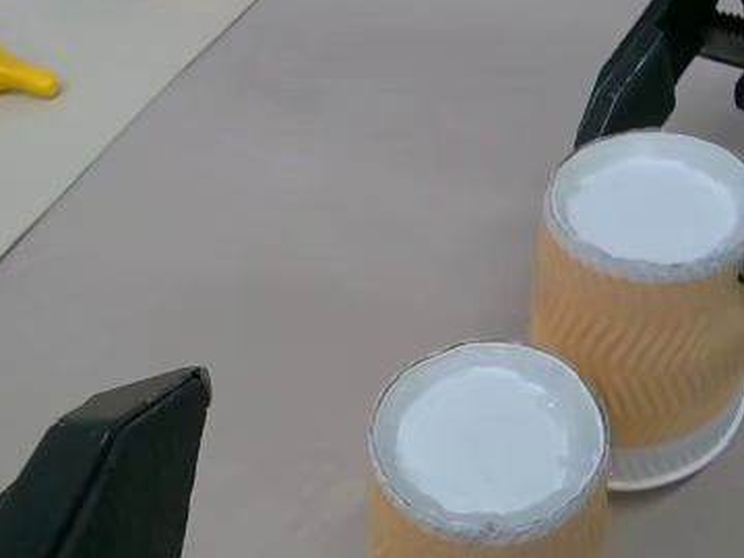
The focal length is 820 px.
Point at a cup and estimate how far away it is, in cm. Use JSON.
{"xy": [649, 228], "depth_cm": 20.5}
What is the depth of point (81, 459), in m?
0.072
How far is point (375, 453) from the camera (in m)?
0.181
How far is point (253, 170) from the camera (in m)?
0.374
